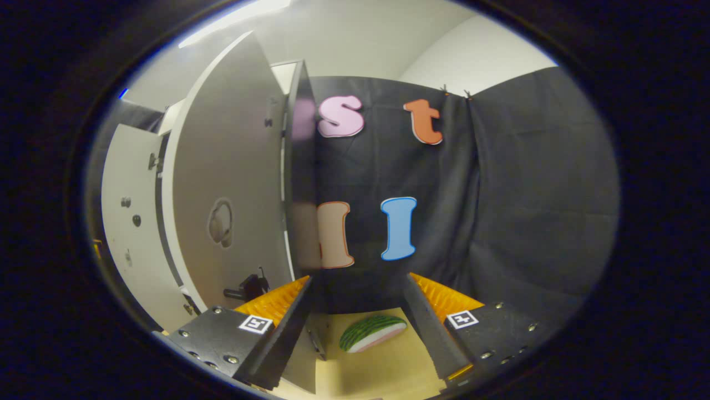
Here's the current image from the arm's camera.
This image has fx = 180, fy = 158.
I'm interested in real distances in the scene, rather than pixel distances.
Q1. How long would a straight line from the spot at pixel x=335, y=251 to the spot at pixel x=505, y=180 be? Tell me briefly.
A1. Looks like 85.3 centimeters.

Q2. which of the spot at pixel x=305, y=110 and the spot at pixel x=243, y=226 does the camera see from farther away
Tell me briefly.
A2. The spot at pixel x=305, y=110.

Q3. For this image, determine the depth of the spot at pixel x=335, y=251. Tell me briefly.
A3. About 70.2 centimeters from the camera.

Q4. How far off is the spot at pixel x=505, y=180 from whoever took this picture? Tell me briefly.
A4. The depth is 60.1 centimeters.

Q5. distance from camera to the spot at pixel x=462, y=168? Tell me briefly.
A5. Looks like 74.0 centimeters.

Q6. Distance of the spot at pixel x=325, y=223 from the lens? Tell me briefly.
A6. Approximately 68.7 centimeters.

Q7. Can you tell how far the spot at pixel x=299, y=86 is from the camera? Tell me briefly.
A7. Close to 32.8 centimeters.

